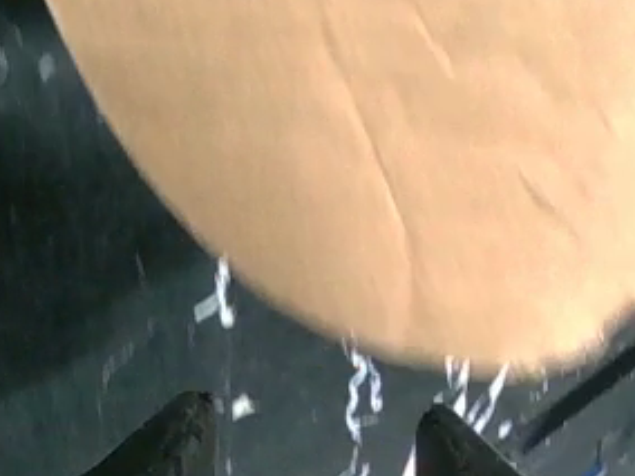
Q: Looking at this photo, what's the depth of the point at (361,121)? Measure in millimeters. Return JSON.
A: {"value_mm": 83}
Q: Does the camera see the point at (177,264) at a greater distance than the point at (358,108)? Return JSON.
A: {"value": true}
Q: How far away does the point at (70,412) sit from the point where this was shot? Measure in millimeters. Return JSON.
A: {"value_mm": 160}
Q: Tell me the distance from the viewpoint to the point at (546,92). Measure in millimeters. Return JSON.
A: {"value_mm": 86}
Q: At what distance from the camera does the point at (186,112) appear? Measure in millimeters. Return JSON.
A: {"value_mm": 79}
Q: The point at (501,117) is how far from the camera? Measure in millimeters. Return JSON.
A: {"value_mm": 86}
